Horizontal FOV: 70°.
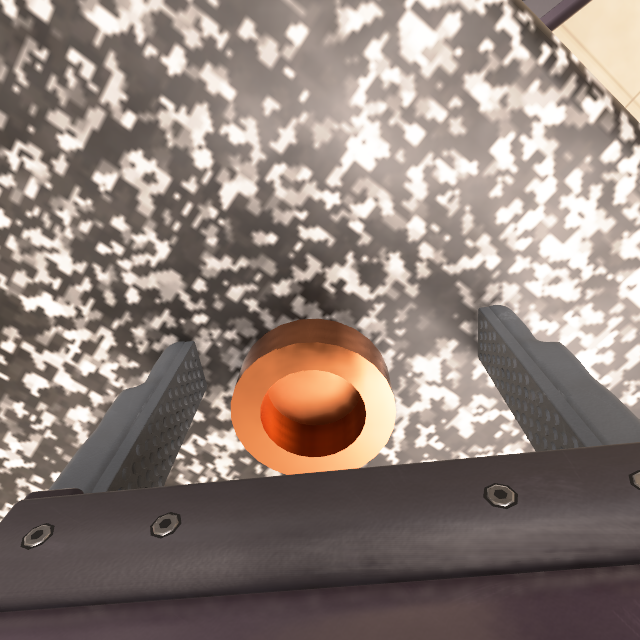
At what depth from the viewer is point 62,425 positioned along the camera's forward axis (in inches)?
7.07

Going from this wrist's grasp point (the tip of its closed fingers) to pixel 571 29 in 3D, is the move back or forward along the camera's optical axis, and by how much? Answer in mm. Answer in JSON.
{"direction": "forward", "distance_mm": 635}

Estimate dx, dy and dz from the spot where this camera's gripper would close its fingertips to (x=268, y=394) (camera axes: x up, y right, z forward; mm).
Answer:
(-18, -25, 9)

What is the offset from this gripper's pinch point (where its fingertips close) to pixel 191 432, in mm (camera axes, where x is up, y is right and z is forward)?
(-34, -57, 17)

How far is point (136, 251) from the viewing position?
0.150m

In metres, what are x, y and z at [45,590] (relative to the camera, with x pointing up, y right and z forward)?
(-0.037, -0.038, 0.062)

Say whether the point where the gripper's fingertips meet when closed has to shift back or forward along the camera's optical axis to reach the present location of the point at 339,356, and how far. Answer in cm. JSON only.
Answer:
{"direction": "back", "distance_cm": 1.9}

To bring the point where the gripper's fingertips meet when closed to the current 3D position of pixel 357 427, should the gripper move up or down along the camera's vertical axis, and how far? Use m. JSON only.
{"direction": "down", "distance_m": 0.028}

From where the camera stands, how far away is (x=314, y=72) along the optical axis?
127 mm

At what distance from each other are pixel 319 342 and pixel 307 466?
1.98 inches

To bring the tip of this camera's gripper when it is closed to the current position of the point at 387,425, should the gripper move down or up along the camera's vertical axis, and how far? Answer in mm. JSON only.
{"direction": "down", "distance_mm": 26}

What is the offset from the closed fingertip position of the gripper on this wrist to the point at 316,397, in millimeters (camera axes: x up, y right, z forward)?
(-19, -7, 9)

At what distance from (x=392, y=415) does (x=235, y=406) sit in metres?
0.053

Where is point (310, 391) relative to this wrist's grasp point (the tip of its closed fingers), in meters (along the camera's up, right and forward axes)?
(-0.017, -0.010, 0.008)

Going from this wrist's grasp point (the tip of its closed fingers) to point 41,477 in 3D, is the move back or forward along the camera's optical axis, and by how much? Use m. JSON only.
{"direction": "forward", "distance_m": 0.028}

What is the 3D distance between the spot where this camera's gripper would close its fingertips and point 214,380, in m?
0.047

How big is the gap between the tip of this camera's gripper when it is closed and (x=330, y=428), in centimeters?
3.3

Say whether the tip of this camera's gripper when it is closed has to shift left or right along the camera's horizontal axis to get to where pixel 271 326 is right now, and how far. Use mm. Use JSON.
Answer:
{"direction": "left", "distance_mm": 23}

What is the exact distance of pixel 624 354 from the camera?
0.163 m

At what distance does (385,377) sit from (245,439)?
54 millimetres
